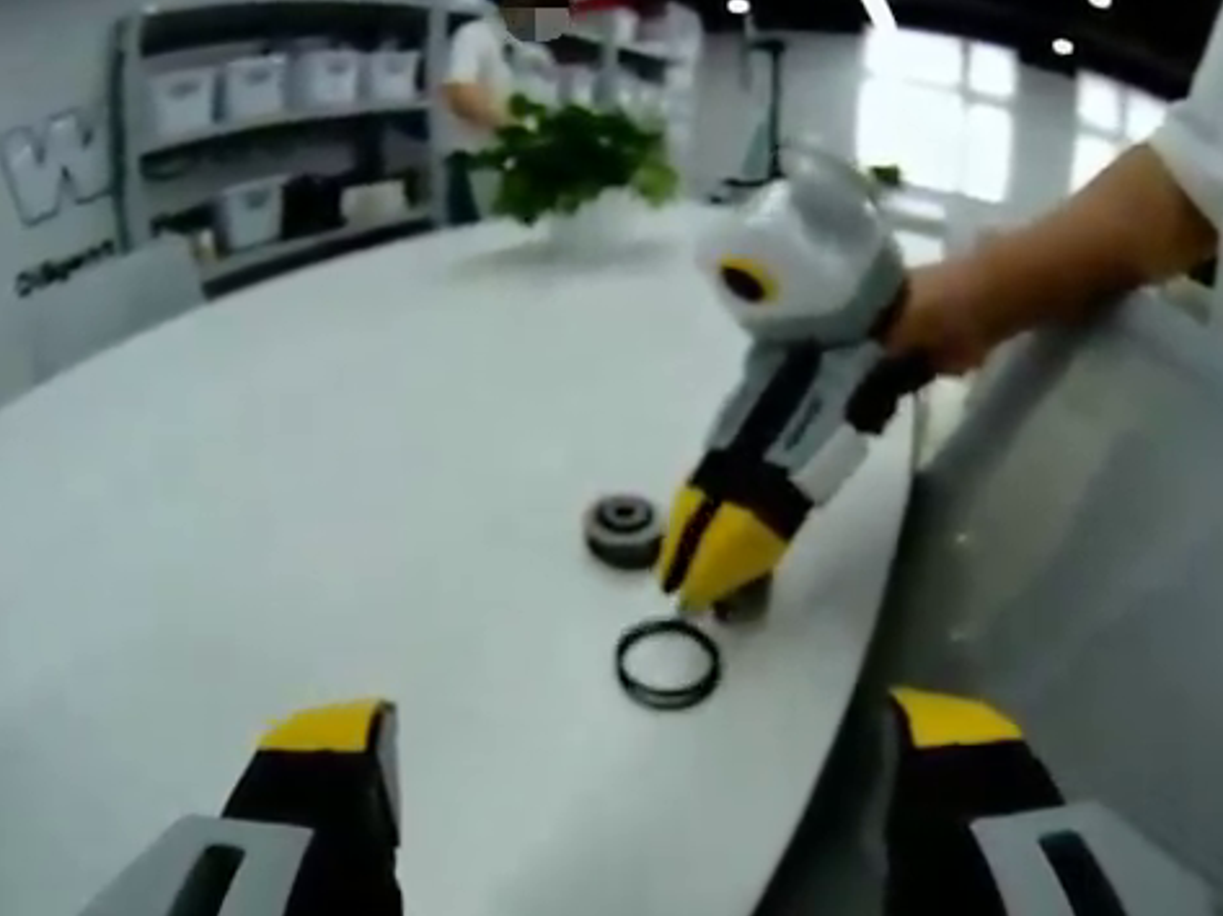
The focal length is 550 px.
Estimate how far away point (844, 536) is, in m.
0.299
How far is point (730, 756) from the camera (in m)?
0.187
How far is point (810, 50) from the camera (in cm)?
396.4
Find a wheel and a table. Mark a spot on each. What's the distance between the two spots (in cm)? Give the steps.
Wheel: at (621, 529), depth ~ 27.7 cm
Table: at (298, 487), depth ~ 33.2 cm
Gap across the image ~ 22.5 cm
Depth gap = 33.2 - 27.7 = 5.5 cm
Total distance = sqrt(gap across the image**2 + depth gap**2) = sqrt(22.5**2 + 5.5**2) = 23.2 cm
